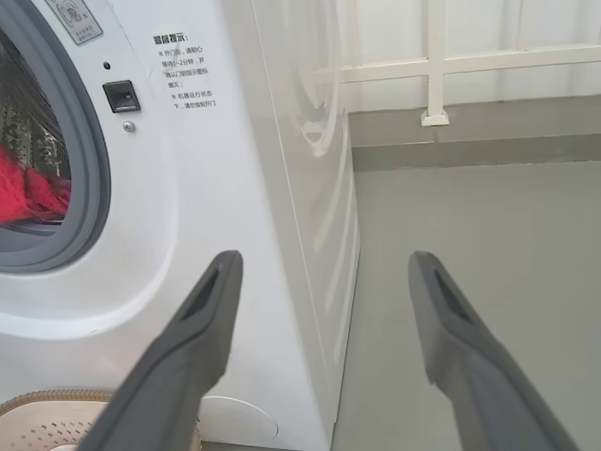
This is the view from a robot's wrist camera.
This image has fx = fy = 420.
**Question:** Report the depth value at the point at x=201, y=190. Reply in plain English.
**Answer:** 29.9 cm from the camera.

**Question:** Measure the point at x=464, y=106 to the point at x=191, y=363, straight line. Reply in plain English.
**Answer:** It comes to 127.2 cm.

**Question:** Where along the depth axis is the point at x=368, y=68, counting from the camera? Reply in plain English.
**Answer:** It's 107.4 cm away.

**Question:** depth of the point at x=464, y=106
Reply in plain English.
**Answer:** I'd say 118.9 cm.

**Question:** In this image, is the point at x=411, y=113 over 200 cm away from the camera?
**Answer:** No

